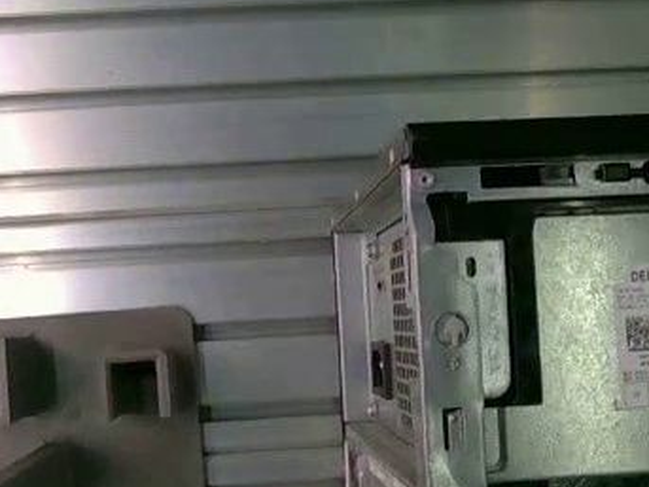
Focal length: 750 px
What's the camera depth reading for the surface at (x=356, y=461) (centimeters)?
About 32.5 centimeters.
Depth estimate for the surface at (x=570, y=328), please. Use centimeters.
About 22.2 centimeters.
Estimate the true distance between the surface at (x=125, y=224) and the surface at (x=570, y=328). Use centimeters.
About 22.5 centimeters.
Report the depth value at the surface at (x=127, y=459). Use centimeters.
About 34.8 centimeters.
